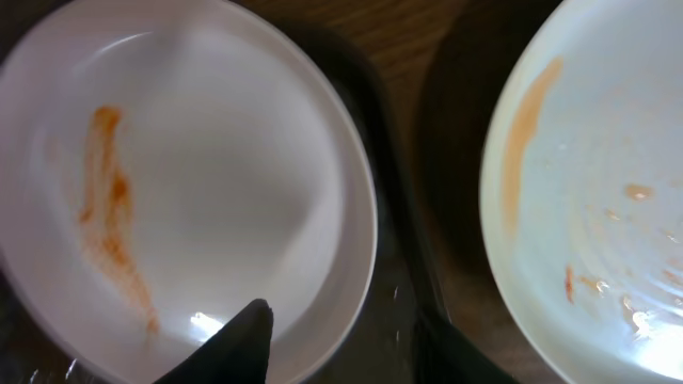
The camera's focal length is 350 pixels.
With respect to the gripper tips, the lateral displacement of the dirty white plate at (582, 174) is 9.5 cm to the right.
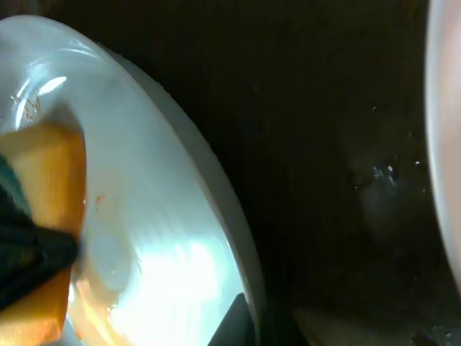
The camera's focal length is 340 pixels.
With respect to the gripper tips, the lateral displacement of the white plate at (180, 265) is 2.8 cm to the left.
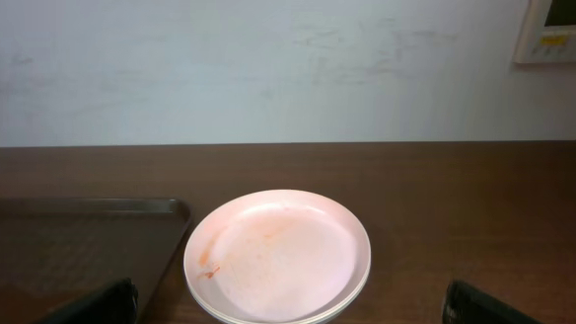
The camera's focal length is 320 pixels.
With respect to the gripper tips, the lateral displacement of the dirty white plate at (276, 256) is 1.4 cm to the left.
